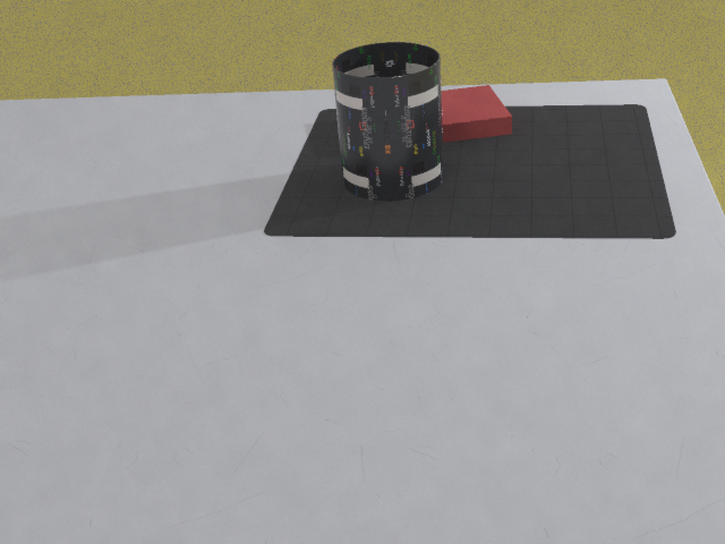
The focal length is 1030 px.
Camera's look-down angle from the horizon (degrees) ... 30
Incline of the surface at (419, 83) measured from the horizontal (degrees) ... 90
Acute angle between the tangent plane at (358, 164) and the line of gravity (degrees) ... 0
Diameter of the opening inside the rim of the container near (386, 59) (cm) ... 10.8
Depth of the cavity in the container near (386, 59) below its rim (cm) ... 12.8
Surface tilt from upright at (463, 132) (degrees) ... 0
